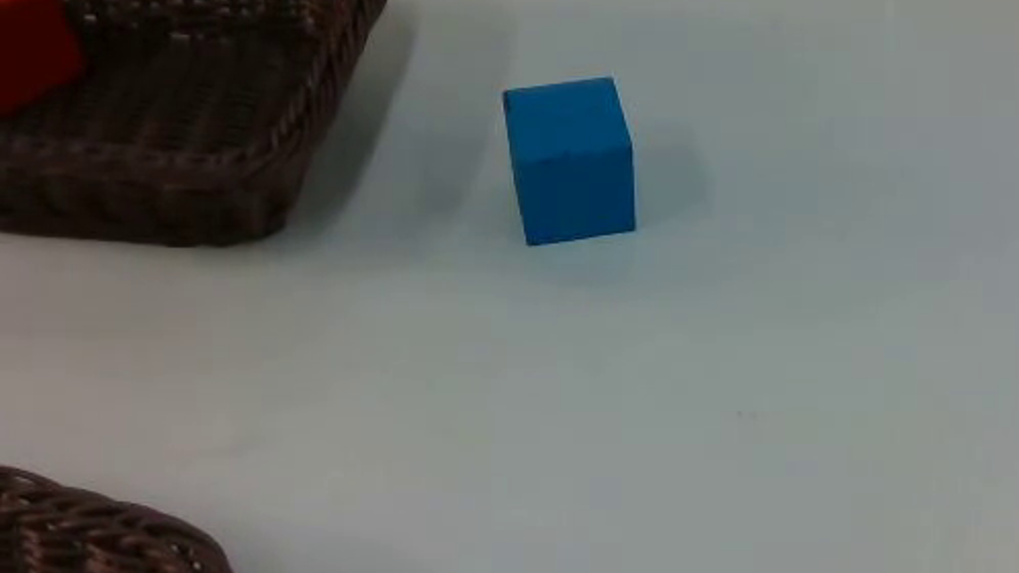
[request] If the red cube @ (37,43) slid sideways at a constant speed, which way, left or right, would get it out of the photo sooner?
A) right
B) left
[reply] B
[request] Horizontally speaking, is the blue cube @ (569,142) between the red cube @ (37,43) and the right edge of the image?
A) no
B) yes
[reply] B
